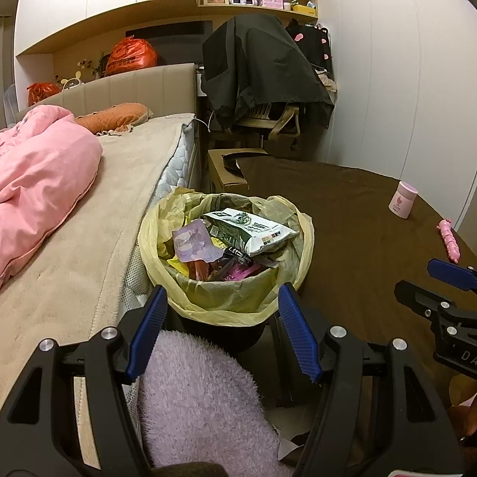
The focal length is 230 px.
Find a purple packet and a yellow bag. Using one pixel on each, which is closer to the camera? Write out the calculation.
Purple packet: pixel (192, 240), depth ~ 32.1 cm
Yellow bag: pixel (247, 302), depth ~ 25.6 cm
Compare the depths: 25.6 < 32.1
Closer: yellow bag
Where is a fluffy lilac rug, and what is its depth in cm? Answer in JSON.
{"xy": [200, 408], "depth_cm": 17.9}
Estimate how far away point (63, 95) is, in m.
1.032
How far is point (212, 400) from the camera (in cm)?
19.3
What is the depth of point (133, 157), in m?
0.575
